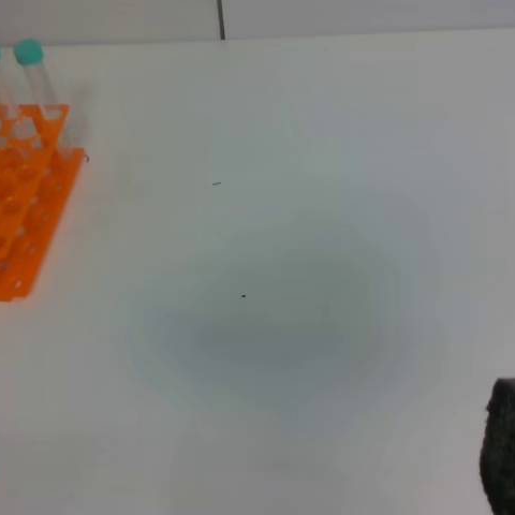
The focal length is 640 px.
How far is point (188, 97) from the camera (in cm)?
64.1
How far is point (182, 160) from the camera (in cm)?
57.8
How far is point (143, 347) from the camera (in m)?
0.448
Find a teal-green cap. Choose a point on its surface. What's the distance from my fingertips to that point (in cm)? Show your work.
Where the fingertips would meet: pixel (235, 427), depth: about 12.0 cm
Teal-green cap: pixel (27, 50), depth: about 50.0 cm
Forward = object depth - fingertip depth = 50.0 - 12.0 = 38.0 cm
Right of the fingertips: about -14.5 cm
Down from the fingertips: about -19.2 cm
Straight-line distance = sqrt(forward^2 + right^2 + down^2) = sqrt(38.0^2 + (-14.5)^2 + (-19.2)^2) = 45.0 cm
